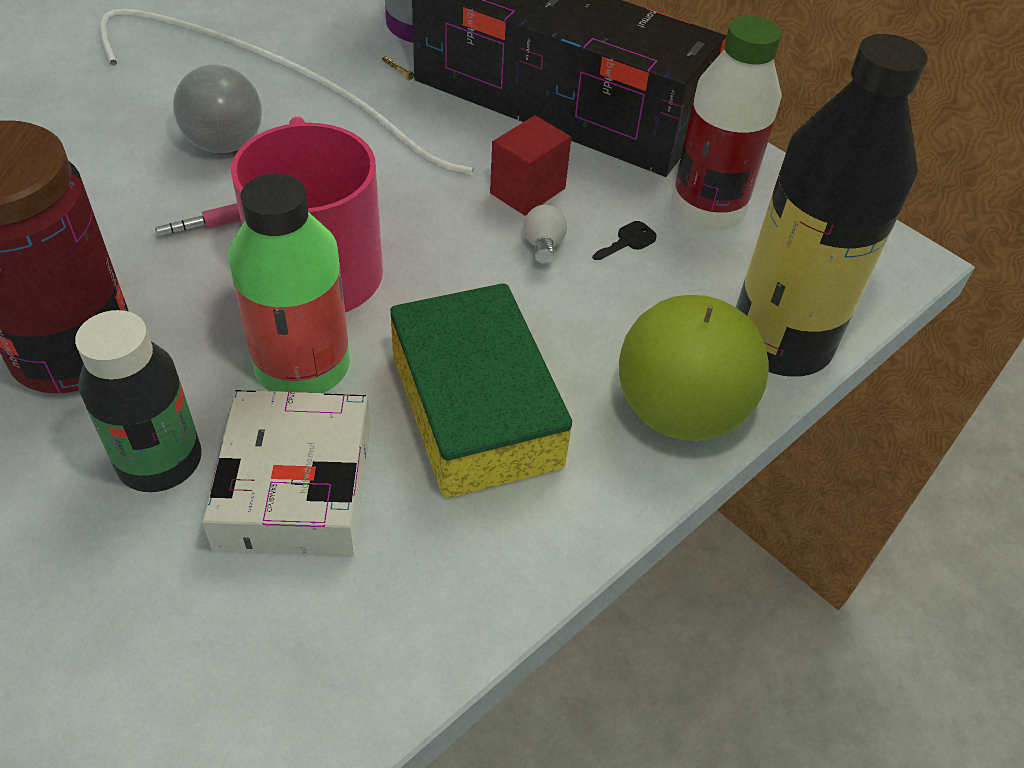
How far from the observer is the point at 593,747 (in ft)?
4.142

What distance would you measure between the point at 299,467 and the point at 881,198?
1.005 ft

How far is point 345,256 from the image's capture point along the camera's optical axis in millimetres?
548

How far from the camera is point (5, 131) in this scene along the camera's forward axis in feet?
1.510

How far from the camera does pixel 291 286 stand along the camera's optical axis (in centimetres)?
47.3

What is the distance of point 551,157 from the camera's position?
2.052ft

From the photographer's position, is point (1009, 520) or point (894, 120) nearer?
point (894, 120)

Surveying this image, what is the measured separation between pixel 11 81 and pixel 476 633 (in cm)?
54.2

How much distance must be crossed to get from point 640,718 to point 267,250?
39.61 inches

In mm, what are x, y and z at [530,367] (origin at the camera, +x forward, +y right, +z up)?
(507, 10, 9)

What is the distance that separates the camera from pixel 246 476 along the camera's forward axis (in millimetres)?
470

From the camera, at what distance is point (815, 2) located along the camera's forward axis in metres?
0.939

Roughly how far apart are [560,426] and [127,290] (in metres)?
0.281

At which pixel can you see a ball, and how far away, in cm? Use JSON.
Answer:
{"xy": [217, 108], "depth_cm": 62.6}

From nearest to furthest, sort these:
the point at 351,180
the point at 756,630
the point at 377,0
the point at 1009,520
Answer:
1. the point at 351,180
2. the point at 377,0
3. the point at 756,630
4. the point at 1009,520

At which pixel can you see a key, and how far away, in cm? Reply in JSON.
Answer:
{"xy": [630, 239], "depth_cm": 62.9}

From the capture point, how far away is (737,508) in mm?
1461

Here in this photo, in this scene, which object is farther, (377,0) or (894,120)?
(377,0)

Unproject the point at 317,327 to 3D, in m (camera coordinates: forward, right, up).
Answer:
(0.501, -0.099, 0.029)
